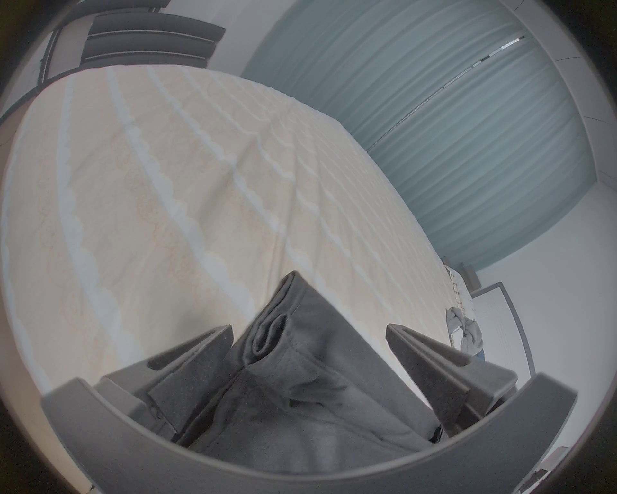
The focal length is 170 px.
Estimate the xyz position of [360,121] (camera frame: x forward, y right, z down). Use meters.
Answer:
(1.172, 0.448, -1.068)

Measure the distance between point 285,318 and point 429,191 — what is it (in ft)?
5.353

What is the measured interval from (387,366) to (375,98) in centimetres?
167.8

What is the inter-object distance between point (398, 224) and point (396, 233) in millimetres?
108

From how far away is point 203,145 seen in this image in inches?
5.91

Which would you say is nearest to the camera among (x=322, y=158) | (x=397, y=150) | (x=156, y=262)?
(x=156, y=262)

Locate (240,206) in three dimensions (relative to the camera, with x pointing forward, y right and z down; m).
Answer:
(0.150, -0.064, -0.039)

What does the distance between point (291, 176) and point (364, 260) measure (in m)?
0.173

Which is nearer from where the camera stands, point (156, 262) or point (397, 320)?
point (156, 262)

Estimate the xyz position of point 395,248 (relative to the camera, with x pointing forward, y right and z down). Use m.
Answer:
(0.396, 0.224, 0.002)

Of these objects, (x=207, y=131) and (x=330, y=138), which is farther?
(x=330, y=138)

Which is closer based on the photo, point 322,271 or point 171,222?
point 171,222

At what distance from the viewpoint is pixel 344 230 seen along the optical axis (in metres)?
0.258

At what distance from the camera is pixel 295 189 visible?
0.222m

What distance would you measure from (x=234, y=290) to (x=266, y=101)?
0.482 metres

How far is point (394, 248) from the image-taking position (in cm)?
39.3

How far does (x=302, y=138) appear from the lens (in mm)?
348

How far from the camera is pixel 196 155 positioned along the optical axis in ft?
0.454

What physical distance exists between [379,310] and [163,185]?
28.8 cm

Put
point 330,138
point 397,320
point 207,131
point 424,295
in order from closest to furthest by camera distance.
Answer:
point 207,131, point 397,320, point 424,295, point 330,138

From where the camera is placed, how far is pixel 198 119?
0.529ft

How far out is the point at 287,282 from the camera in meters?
0.135

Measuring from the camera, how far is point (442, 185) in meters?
1.141
